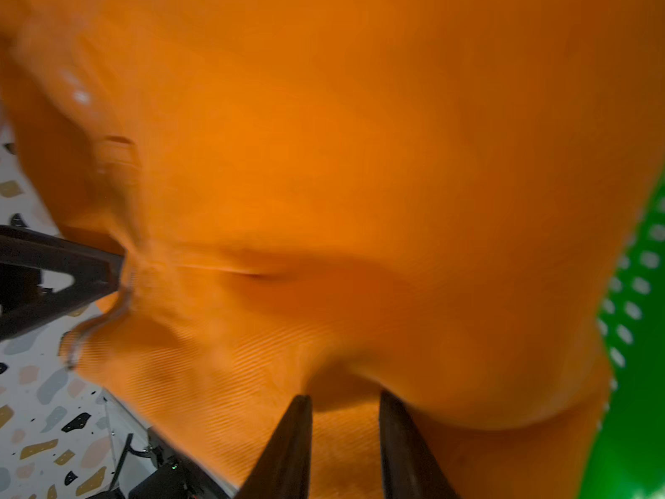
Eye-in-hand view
How far back from the lens is the spot at (361, 386)?
[A] 0.046m
[B] 0.093m
B
Let me know the depth of the spot at (166, 22).
[A] 0.154m
[B] 0.268m
[C] 0.051m
[D] 0.089m
D
How far off is the spot at (374, 431) from the spot at (213, 384)?
[A] 0.072m
[B] 0.111m
[C] 0.173m
[D] 0.268m
A
